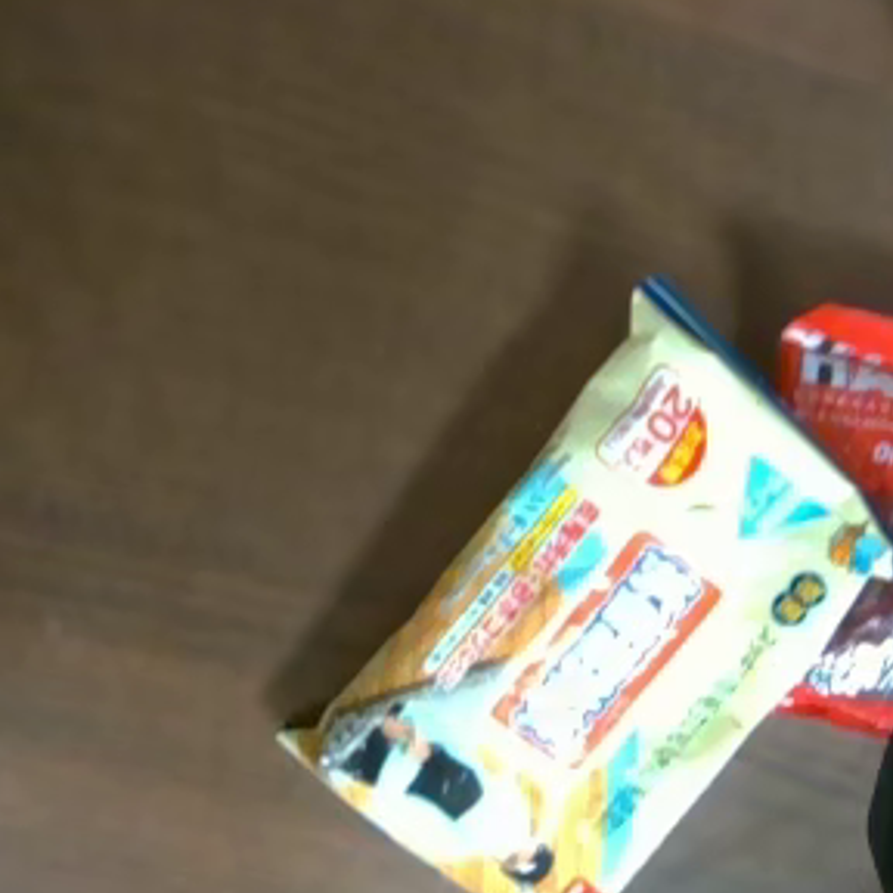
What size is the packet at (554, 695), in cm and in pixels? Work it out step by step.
Actual size: about 19.7 cm
Edges: (425, 856), (781, 414)
Size in the image = sqrt((781 - 425)^2 + (856 - 414)^2) = 568 px
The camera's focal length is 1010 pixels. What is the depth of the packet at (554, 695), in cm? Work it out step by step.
Distance = focal length * actual size / size in the image = 1010 * 19.7 / 568 = 35.0 cm
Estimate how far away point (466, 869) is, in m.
0.355
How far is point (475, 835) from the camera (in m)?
0.352
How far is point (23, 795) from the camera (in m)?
0.373
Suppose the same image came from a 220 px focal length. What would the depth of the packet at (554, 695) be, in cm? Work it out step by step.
Distance = focal length * actual size / size in the image = 220 * 19.7 / 568 = 7.6 cm
